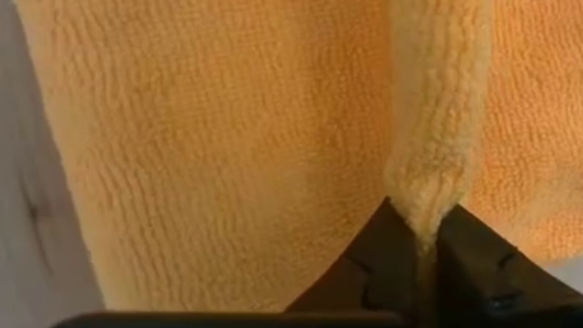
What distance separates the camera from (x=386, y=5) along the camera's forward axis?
0.383ft

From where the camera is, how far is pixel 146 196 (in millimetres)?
117

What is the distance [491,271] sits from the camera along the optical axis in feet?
0.22

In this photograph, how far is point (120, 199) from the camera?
0.12 meters

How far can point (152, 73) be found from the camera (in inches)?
4.47

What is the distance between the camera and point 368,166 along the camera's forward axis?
0.12 metres

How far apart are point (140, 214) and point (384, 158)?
59 mm

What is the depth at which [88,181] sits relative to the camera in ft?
0.38

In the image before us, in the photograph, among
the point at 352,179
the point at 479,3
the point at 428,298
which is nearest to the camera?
the point at 428,298

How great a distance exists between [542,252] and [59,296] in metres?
0.13

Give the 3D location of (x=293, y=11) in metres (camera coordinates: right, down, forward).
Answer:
(0.001, -0.037, 0.118)

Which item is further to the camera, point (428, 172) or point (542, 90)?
point (542, 90)

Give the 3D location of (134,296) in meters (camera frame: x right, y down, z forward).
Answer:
(-0.035, 0.030, 0.120)

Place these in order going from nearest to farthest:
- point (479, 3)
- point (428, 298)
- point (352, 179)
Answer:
point (428, 298)
point (479, 3)
point (352, 179)

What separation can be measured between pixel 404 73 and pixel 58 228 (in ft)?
0.29

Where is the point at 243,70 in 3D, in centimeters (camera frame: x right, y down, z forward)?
(-1.1, -2.2, 11.8)

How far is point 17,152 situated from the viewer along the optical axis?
0.393 feet

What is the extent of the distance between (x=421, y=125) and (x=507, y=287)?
4.7 cm

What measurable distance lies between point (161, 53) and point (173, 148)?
0.02 metres

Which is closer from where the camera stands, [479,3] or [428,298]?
[428,298]

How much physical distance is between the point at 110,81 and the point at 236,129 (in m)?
0.03

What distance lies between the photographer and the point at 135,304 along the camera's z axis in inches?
4.75
